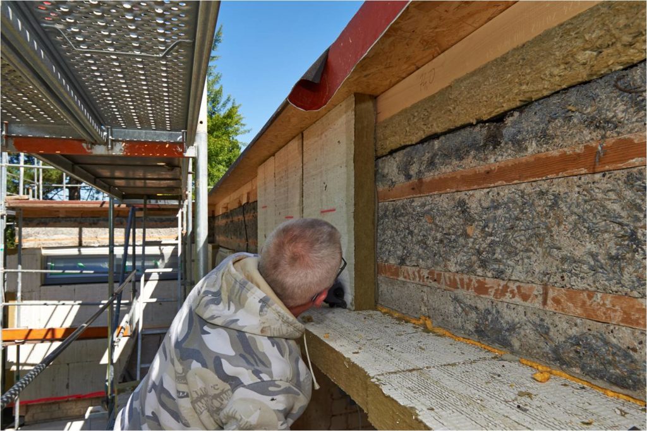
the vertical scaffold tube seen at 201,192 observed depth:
2.3 metres
